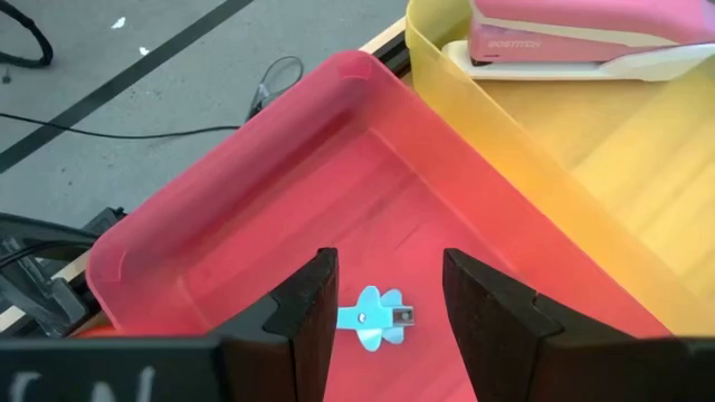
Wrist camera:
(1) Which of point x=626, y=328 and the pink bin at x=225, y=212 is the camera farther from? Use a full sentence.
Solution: Of the two, point x=626, y=328 and the pink bin at x=225, y=212, the farther is the pink bin at x=225, y=212.
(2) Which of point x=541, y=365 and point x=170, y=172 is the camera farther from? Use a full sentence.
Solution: Of the two, point x=541, y=365 and point x=170, y=172, the farther is point x=170, y=172.
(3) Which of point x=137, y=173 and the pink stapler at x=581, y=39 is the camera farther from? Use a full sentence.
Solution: Of the two, point x=137, y=173 and the pink stapler at x=581, y=39, the farther is point x=137, y=173.
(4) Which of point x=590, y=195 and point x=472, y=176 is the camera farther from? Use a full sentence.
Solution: Of the two, point x=590, y=195 and point x=472, y=176, the farther is point x=472, y=176.
